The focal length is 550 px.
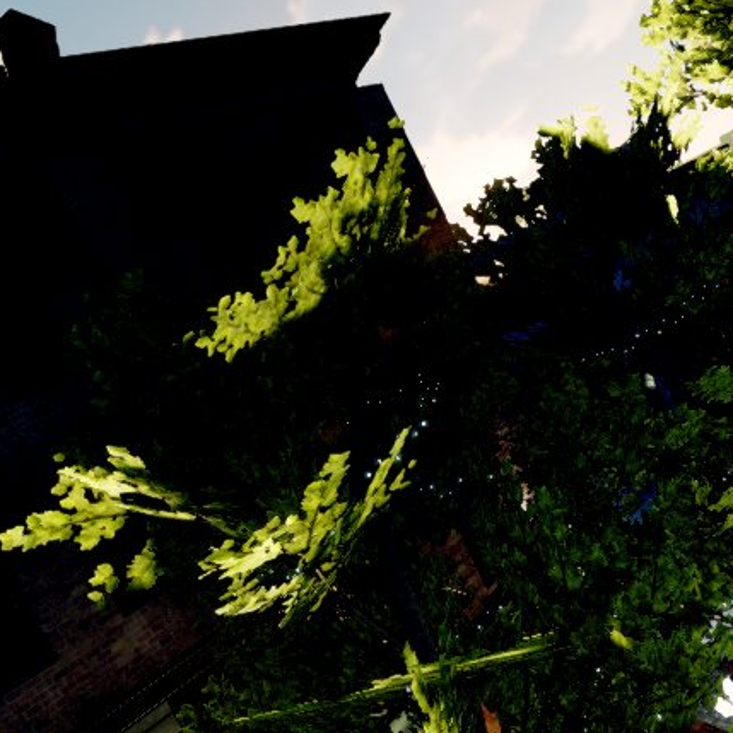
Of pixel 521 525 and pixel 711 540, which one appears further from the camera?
pixel 711 540

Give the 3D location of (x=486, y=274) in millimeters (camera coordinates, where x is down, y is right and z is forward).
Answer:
(-1348, 1762, 8081)

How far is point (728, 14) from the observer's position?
11632 millimetres

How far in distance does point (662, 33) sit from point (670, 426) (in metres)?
14.4

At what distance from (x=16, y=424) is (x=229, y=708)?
4.20 m

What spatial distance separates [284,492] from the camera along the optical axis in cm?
464

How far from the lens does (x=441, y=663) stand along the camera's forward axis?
3036 millimetres

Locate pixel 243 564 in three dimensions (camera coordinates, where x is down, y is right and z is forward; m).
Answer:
(0.96, -0.59, 2.61)

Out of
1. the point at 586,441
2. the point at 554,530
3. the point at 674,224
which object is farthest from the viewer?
the point at 674,224

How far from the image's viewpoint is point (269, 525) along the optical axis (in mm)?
2491

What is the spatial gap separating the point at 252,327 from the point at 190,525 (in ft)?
5.16

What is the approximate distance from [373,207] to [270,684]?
16.7 feet

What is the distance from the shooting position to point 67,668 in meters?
6.46

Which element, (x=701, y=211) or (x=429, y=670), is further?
(x=701, y=211)

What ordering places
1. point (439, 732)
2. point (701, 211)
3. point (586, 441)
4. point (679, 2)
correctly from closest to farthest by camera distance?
point (439, 732) → point (586, 441) → point (679, 2) → point (701, 211)

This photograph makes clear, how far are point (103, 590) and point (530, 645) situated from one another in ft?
18.8

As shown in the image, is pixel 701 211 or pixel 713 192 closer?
pixel 713 192

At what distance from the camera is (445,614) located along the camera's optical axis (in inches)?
269

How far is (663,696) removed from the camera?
174 inches

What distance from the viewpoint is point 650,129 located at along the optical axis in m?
8.24

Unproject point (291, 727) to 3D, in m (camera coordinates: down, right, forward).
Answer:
(3.21, -0.67, 4.81)

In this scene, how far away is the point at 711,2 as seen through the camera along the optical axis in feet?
37.0

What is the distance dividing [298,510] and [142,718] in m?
4.82
